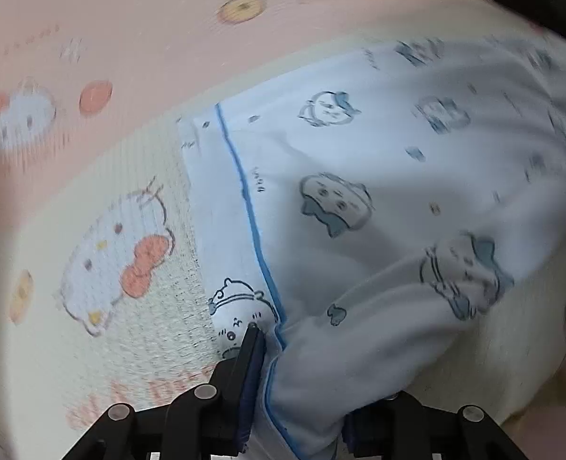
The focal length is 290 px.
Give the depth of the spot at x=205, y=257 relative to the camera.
157 millimetres.
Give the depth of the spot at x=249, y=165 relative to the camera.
180 millimetres.
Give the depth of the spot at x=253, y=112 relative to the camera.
211 millimetres.
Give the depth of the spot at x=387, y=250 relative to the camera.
125 millimetres.
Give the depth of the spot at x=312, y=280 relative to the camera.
126 millimetres.
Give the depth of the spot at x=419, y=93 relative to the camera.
170 millimetres.
